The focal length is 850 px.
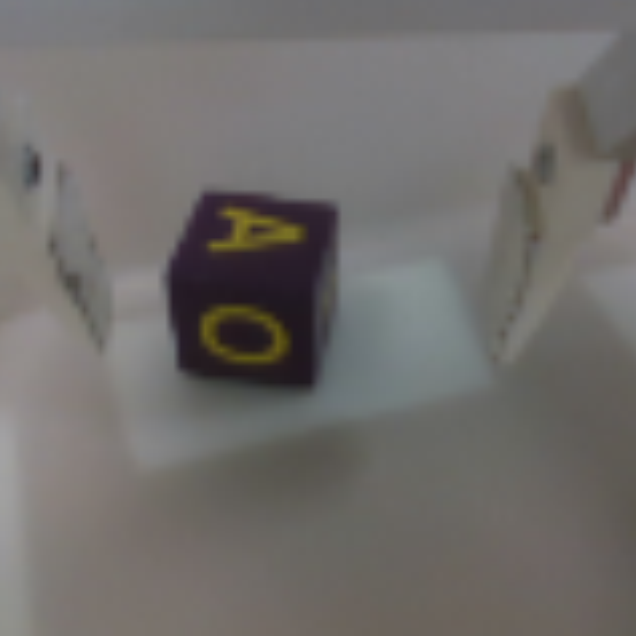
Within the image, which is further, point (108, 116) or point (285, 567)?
point (108, 116)

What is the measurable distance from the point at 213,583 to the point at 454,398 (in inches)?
2.92

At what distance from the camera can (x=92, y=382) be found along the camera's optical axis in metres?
0.21

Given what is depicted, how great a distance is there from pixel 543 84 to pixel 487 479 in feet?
0.41

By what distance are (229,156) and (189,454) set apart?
0.334ft

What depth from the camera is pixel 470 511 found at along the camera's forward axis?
18.8cm

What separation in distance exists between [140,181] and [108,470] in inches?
3.83

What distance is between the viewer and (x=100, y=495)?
191mm

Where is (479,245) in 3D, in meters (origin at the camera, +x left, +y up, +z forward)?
(-0.048, 0.022, 0.251)

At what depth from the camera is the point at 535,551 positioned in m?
0.18

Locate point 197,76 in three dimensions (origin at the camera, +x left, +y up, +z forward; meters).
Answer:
(0.035, 0.070, 0.244)

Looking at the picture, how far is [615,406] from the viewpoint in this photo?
209 millimetres

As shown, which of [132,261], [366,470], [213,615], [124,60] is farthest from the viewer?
[132,261]

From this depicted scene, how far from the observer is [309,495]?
0.19 meters

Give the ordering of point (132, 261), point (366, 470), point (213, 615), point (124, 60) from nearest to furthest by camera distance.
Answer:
point (213, 615)
point (366, 470)
point (124, 60)
point (132, 261)

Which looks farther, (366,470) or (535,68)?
(535,68)

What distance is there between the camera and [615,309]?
232mm

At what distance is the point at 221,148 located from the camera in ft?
0.84

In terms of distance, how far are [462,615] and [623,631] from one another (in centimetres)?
3.2

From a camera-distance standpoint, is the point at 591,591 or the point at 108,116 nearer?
the point at 591,591

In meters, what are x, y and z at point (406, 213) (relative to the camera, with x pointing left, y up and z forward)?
(-0.027, 0.032, 0.260)

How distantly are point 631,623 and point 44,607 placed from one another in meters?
0.12

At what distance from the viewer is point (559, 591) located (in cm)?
17.5
